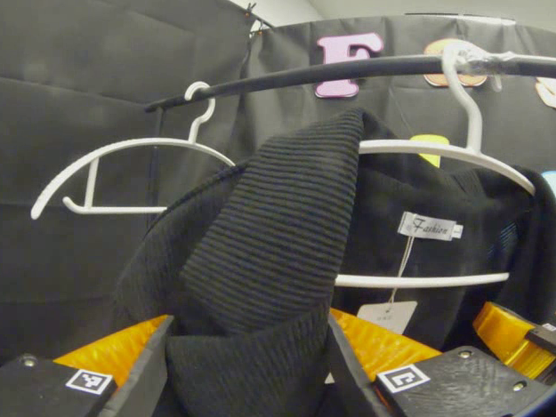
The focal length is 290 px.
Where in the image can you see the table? table not found
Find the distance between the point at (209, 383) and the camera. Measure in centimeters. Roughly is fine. 10
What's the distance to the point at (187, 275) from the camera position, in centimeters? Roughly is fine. 12
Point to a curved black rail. (298, 77)
